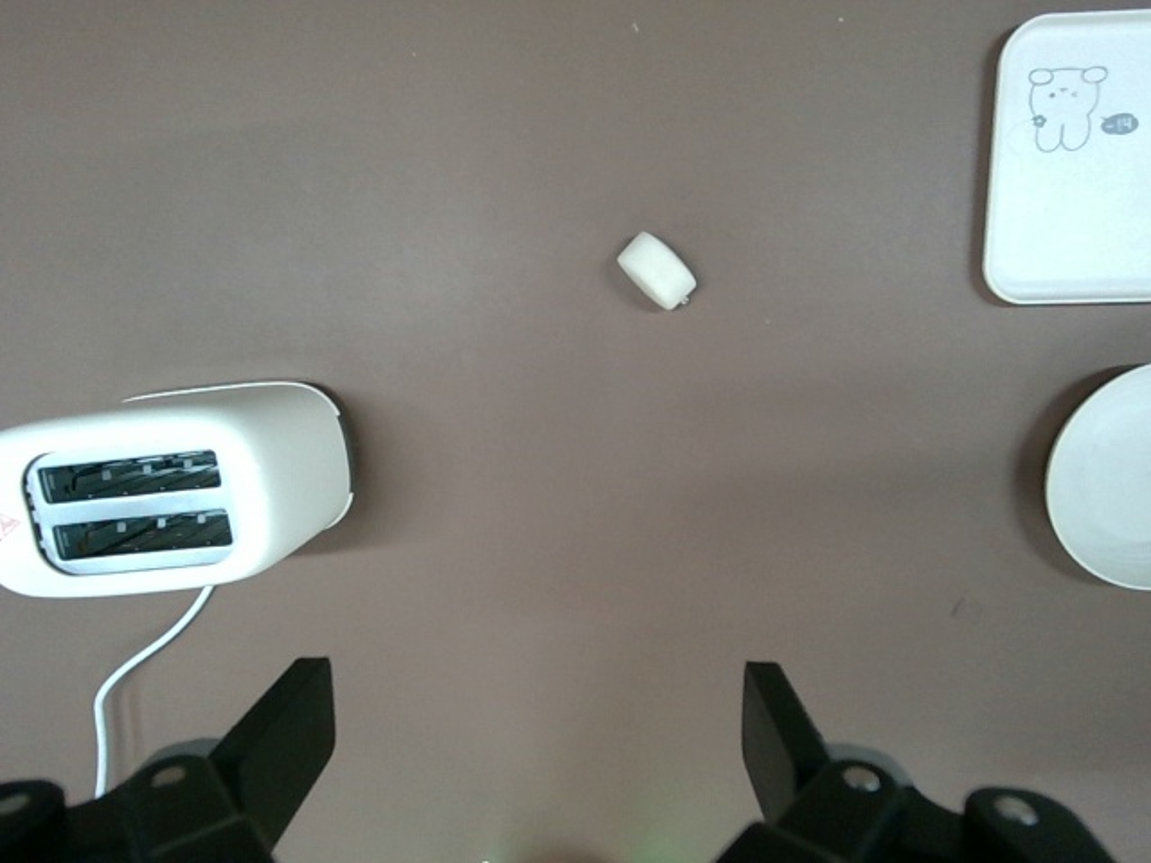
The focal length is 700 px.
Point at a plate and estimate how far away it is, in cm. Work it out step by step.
Position in the image: (1101, 457)
Endpoints: (1098, 391), (1098, 576)
Size in pixels = 576 - 391 = 185 px
Physical size ~ 16.2 cm
Depth = focal length * physical size / size in pixels = 700 * 16.2 / 185 = 61.3 cm
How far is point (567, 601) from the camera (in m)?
0.65
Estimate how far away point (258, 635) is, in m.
0.66
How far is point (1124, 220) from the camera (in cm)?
56.9
